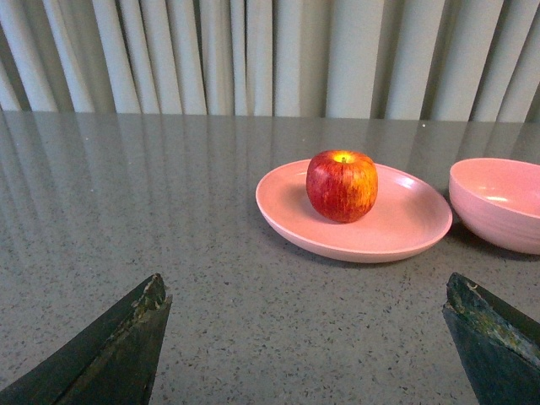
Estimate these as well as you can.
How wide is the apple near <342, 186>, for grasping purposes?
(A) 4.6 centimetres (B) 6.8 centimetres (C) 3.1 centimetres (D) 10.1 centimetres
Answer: (B)
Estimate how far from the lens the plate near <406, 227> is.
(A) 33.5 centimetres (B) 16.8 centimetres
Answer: (A)
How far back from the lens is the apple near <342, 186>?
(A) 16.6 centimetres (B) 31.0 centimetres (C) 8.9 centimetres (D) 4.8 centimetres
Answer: (B)
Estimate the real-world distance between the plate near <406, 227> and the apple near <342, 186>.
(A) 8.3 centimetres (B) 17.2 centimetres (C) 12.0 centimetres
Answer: (A)
